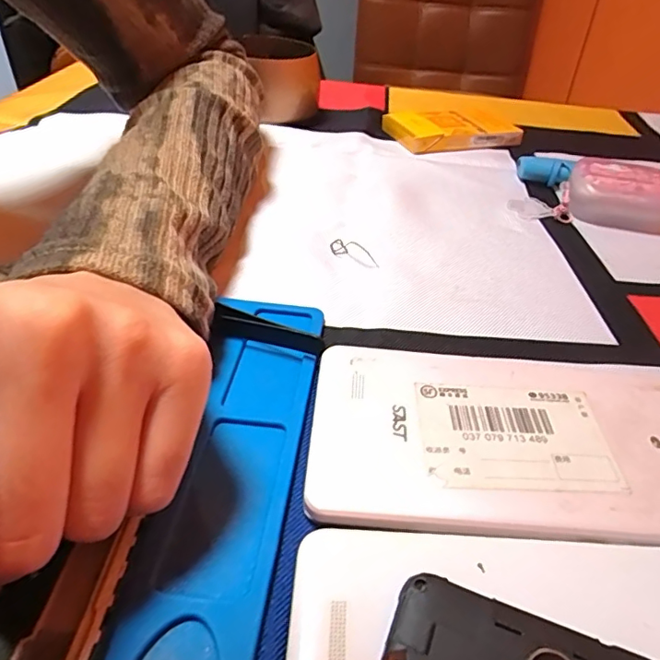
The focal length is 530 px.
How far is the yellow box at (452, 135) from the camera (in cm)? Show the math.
Opposite edges: (387, 134), (520, 128)
Real size ≈ 10.9 cm
Apparent size = √((520 - 387)² + (134 - 128)²) = 133 px
Distance = focal length × real size / apparent size = 530 × 10.9 / 133 = 43.4 cm
